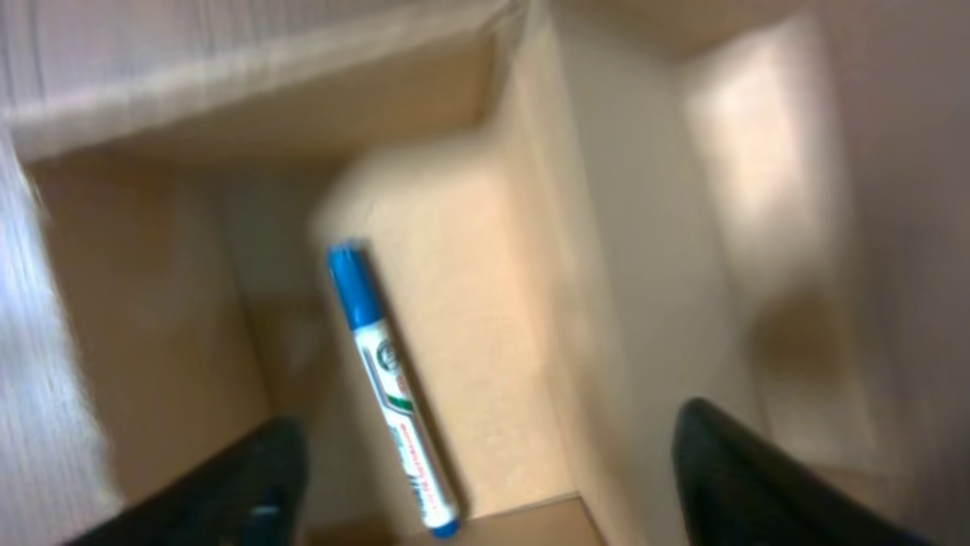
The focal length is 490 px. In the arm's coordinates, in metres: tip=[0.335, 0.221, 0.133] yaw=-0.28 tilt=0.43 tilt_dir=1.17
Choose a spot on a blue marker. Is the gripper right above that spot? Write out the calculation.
Blue marker: pixel (344, 255)
Spot straight below the gripper: (465, 341)
Offset right in the image: about -0.057 m
Offset up in the image: about 0.041 m
Image right, in the arm's axes = (cos(yaw), sin(yaw)) = (cos(-0.28), sin(-0.28)) = (0.961, -0.276)
Image up, in the arm's axes = (-sin(yaw), cos(yaw)) = (0.276, 0.961)
Move = offset right * image right + offset up * image up = -0.057 * (0.961, -0.276) + 0.041 * (0.276, 0.961) = (-0.043, 0.055) m
Goal = tip + move = (0.335, 0.221) + (-0.043, 0.055) = (0.292, 0.276) m
Length of the move = sqrt((-0.043)^2 + 0.055^2) = 0.070 m
Lined up (within 0.02 m)? 0.070 >= 0.02, so no
